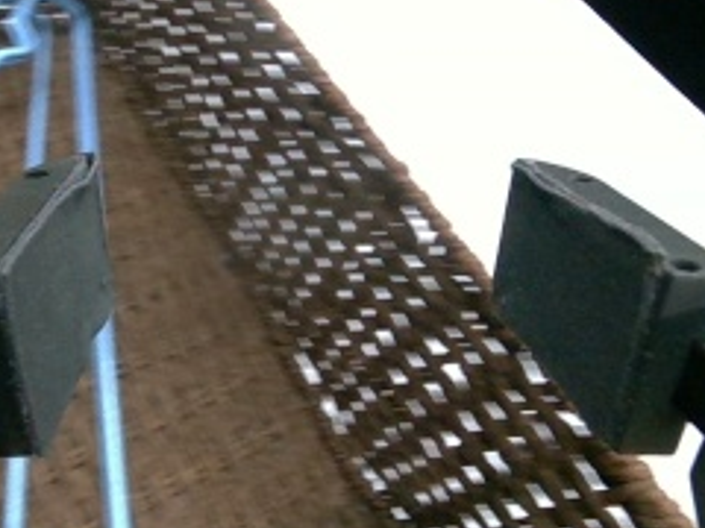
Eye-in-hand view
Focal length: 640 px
estimated 3D distance, the basket wall @ x=336, y=247 to point x=212, y=520: 112 millimetres
farther item, point x=95, y=27 vs the basket wall @ x=336, y=247: point x=95, y=27
deeper of point x=160, y=236 and point x=292, y=80: point x=160, y=236
